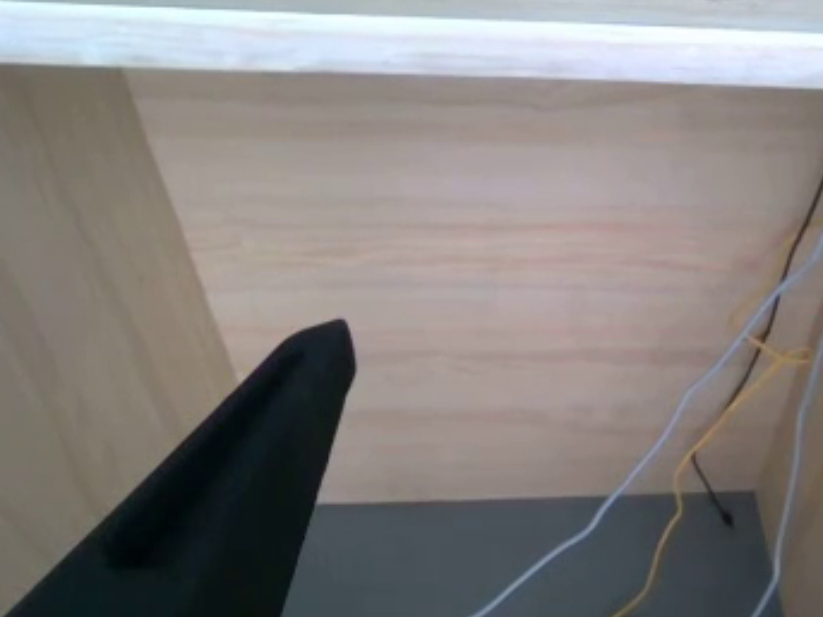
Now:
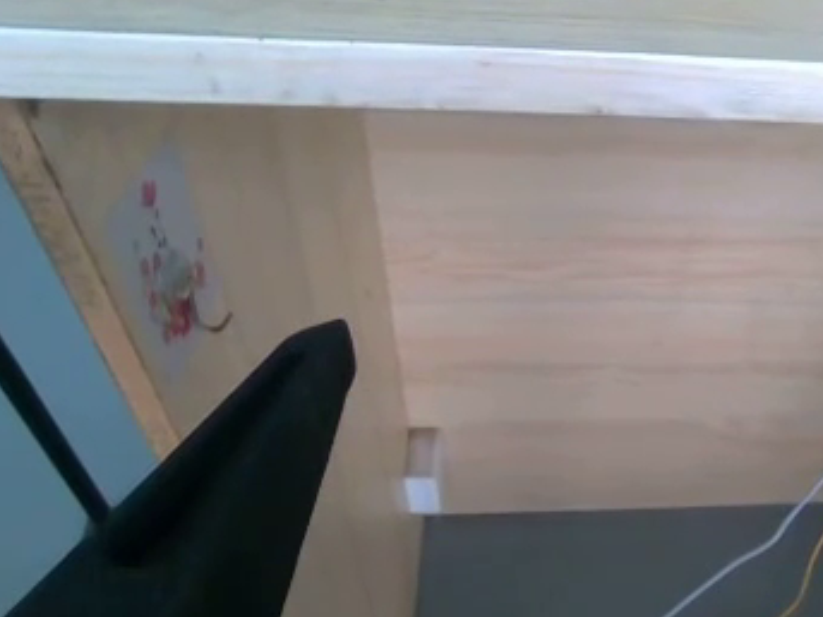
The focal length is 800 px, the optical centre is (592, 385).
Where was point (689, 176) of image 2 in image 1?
[474, 161]
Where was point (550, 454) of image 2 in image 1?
[401, 440]
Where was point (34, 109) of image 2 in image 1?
out of view
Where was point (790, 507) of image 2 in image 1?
[656, 498]
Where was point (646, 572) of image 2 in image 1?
[501, 558]
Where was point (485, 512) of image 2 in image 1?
[349, 497]
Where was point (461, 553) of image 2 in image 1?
[318, 536]
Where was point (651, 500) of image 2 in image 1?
[514, 488]
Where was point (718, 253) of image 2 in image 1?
[522, 238]
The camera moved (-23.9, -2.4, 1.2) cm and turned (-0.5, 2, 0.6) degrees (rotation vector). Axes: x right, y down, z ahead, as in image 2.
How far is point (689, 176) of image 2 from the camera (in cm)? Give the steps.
Same point in image 1: (474, 161)
Lens distortion: small
Without the rotation = (474, 161) rotated by (0.5, -2, -0.6) degrees = (443, 154)
Disparity in x = 443 − 689 = -246 px
Pixels from centre = 443 − 592 = -149 px
Depth = (focal length × move right − pixels from centre × move ahead) / disparity = (800 × (-23.9) − (-149) × 1.2) / (-246) = (-19120 − (-178.8)) / (-246) = -18941.2 / (-246) = 77.0 cm
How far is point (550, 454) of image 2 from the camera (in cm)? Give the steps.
Same point in image 1: (401, 440)
Lens distortion: small
Without the rotation = (401, 440) rotated by (0.5, -2, -0.6) degrees = (372, 436)
Disparity in x = 372 − 550 = -178 px
Pixels from centre = 372 − 592 = -220 px
Depth = (focal length × move right − pixels from centre × move ahead) / disparity = (800 × (-23.9) − (-220) × 1.2) / (-178) = (-19120 − (-264)) / (-178) = -18856 / (-178) = 105.9 cm
